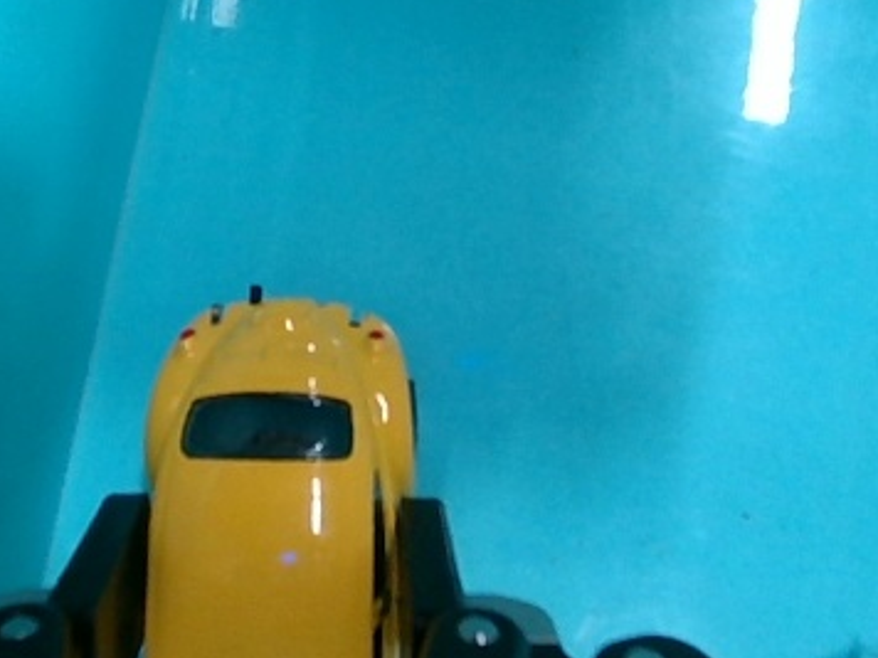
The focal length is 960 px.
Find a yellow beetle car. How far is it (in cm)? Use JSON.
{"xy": [282, 434], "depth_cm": 14.3}
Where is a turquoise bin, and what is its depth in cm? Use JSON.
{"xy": [711, 203], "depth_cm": 18.3}
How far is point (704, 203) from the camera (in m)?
0.18
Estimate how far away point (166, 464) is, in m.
0.14
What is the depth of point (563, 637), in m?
0.18
